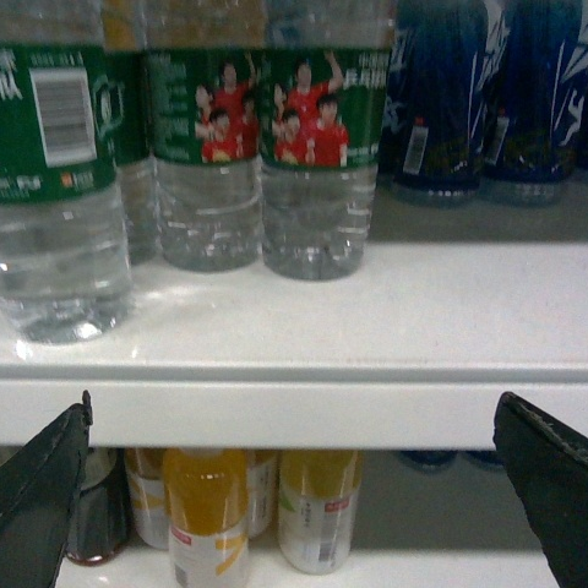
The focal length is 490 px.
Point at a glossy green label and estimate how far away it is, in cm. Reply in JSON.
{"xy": [34, 110], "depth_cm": 17.0}
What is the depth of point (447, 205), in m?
0.39
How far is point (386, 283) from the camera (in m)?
0.27
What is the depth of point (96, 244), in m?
0.21
